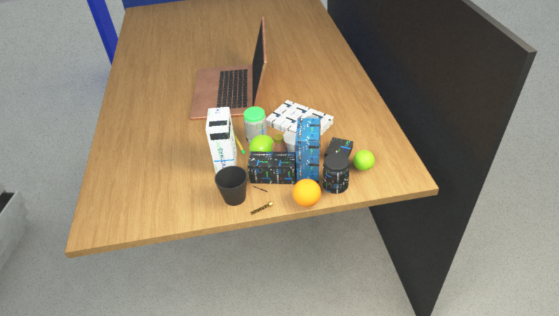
### closer one? the point at [296, 280] / the jar at pixel [336, 173]
Tell me briefly.
The jar at pixel [336, 173], I think.

### closer one? the point at [269, 111] / the box at pixel [272, 167]
Tell me briefly.
The box at pixel [272, 167], I think.

### closer one? the point at [304, 151] / the point at [289, 106]
Tell me briefly.
The point at [304, 151], I think.

### closer one? the point at [264, 96] / the point at [251, 229]
Tell me briefly.
The point at [264, 96], I think.

### How far back from the lens is the point at [331, 278]? I need it in m. Tell me briefly.
Depth: 1.98 m.

### How long would a straight line from the box at pixel [272, 167] to the point at [264, 96] be? I need it in m. Tell me briefly.
Looks like 0.46 m.

